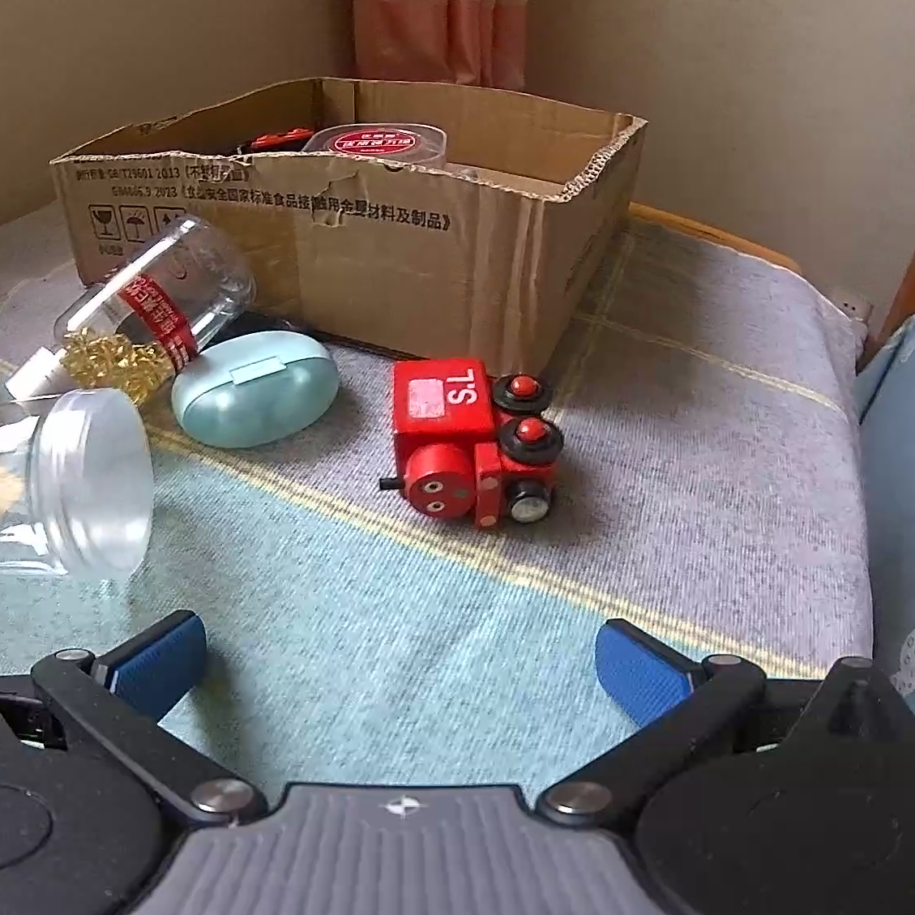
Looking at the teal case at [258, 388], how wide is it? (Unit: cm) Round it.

6cm

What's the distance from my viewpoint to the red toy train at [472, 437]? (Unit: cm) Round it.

17cm

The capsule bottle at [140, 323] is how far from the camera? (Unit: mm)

183mm

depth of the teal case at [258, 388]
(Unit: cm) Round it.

19cm

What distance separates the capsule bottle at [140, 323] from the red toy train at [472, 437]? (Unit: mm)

115mm

